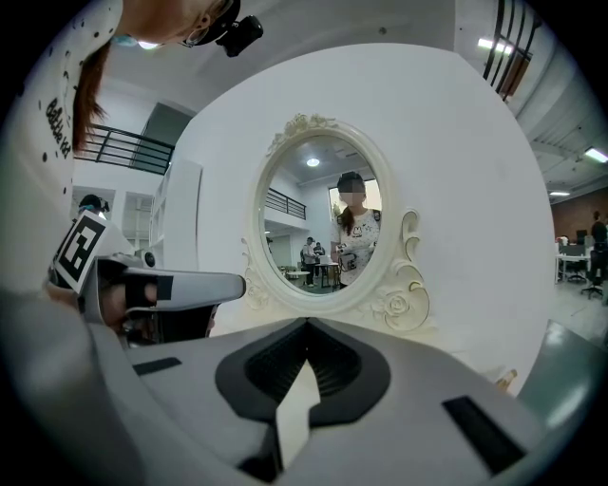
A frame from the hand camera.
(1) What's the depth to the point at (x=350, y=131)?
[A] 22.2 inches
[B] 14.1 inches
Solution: B
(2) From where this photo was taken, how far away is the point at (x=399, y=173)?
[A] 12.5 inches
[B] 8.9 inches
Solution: A
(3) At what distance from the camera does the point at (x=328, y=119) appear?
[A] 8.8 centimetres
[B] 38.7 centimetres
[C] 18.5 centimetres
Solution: B
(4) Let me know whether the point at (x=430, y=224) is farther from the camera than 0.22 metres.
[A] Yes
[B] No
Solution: A
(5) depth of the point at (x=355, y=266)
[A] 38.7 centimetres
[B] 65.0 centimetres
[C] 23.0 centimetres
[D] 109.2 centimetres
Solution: A
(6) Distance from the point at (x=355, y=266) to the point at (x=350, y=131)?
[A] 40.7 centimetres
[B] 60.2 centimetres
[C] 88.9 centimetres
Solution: A
